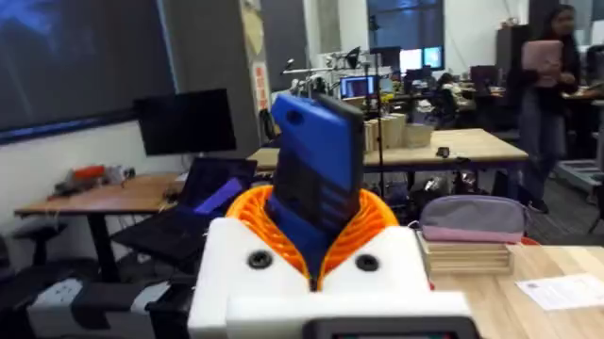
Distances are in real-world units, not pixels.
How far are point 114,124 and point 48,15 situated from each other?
73.6 centimetres

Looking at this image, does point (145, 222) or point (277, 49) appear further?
point (277, 49)

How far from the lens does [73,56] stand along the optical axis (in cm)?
219.4

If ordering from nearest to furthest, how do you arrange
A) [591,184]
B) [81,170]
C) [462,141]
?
[81,170] < [462,141] < [591,184]

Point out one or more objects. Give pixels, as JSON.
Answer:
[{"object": "screwdriver", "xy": [319, 169]}]

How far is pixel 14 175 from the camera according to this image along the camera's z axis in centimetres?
182.3

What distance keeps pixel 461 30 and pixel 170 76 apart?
5230 millimetres

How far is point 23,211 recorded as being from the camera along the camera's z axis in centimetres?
181.5

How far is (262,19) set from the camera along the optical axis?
3405mm

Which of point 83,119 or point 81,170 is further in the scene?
point 83,119

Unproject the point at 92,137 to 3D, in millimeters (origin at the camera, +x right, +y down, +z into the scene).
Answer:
(-1395, -176, 2243)

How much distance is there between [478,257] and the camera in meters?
0.772

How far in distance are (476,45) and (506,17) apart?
24.94 inches

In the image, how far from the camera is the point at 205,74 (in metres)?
3.170

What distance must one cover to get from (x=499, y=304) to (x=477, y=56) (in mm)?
6523

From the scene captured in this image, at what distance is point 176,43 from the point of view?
123.19 inches

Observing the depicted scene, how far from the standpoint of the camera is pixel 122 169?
212.9cm

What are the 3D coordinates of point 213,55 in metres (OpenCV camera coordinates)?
(-0.833, -0.990, 3.097)
